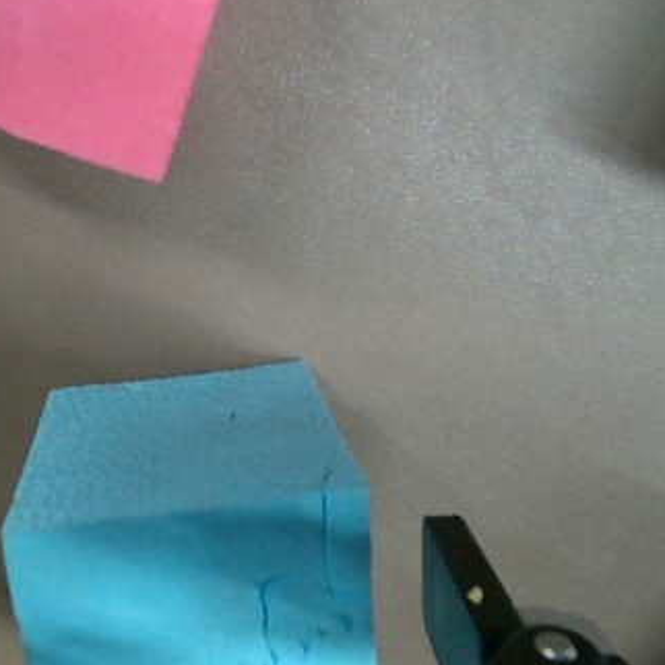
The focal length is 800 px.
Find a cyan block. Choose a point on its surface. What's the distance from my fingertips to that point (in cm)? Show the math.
Where the fingertips would meet: pixel (189, 529), depth ≈ 16.4 cm
Cyan block: pixel (188, 523), depth ≈ 12.7 cm
Ahead = object depth - fingertip depth = 12.7 - 16.4 = -3.7 cm
Right of the fingertips ≈ 0.2 cm
Down from the fingertips ≈ -1.4 cm
Straight-line distance = sqrt(ahead^2 + right^2 + down^2) = sqrt((-3.7)^2 + 0.2^2 + (-1.4)^2) = 4.0 cm
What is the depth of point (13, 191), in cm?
17.1
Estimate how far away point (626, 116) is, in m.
0.183
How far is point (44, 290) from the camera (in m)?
0.175
